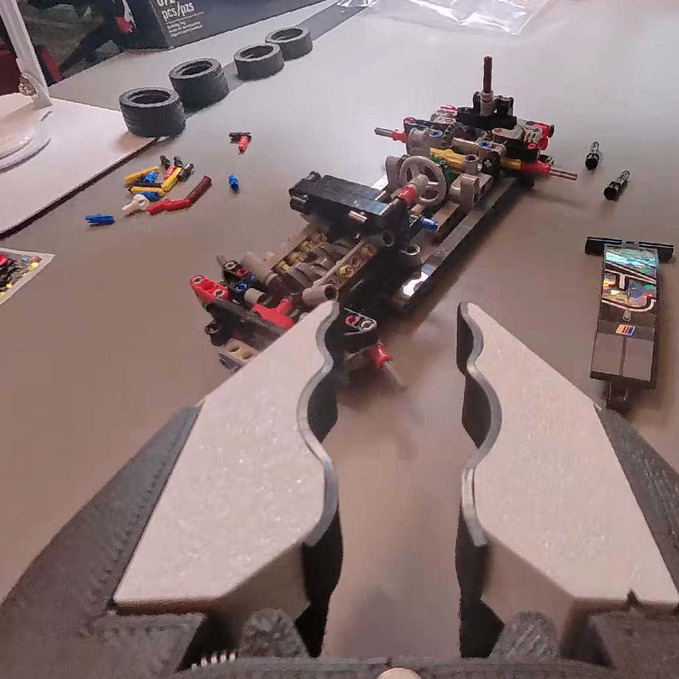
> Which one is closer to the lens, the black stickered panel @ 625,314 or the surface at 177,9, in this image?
the black stickered panel @ 625,314
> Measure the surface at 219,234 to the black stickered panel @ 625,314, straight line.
22.7 centimeters
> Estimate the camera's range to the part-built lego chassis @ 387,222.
21.2 centimeters
